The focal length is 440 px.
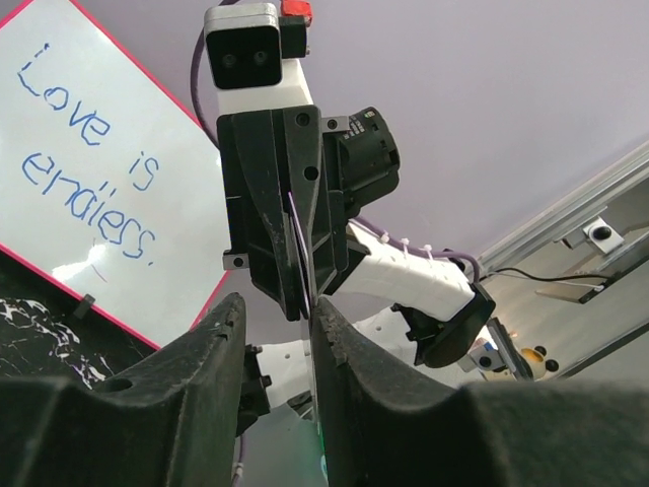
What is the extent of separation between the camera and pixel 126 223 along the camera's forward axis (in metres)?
0.560

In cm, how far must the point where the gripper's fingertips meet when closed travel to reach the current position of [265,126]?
12.9

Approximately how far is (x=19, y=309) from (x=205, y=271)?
0.795ft

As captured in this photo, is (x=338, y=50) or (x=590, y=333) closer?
(x=338, y=50)

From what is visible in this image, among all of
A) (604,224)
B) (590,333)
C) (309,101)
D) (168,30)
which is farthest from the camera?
(590,333)

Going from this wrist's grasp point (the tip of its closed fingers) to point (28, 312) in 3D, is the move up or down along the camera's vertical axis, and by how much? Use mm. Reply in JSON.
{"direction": "down", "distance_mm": 61}

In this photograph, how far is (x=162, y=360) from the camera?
0.275ft

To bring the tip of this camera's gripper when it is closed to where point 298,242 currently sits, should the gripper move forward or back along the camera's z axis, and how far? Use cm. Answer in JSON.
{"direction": "forward", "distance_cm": 6.9}

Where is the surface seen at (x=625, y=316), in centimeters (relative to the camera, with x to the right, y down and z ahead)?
(191.2, 46.4, 296.0)

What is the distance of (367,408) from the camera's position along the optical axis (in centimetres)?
4.8

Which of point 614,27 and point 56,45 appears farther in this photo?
point 614,27

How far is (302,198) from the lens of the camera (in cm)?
23.1

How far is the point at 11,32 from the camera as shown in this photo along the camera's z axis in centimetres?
47.9

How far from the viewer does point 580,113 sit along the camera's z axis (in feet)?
2.457

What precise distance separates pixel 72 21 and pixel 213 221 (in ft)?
1.031

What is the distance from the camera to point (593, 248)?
80.2 centimetres

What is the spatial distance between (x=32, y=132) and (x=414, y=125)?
54.2 centimetres

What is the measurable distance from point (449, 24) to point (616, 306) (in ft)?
9.897

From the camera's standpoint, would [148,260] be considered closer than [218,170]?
Yes

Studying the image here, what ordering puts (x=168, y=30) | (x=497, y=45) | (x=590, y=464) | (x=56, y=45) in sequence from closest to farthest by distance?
(x=590, y=464) → (x=56, y=45) → (x=168, y=30) → (x=497, y=45)

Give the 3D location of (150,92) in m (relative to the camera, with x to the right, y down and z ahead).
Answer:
(-0.240, -0.208, 0.585)

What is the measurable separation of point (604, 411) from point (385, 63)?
0.698 metres

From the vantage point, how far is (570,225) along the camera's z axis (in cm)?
79.9

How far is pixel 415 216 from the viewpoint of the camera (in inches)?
31.15

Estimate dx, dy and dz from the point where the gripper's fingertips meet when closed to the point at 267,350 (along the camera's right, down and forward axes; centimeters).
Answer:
(-5.5, 11.3, 38.8)

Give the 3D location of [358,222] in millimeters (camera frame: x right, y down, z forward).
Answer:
(33, -21, 452)

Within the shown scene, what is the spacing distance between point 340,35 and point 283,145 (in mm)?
468
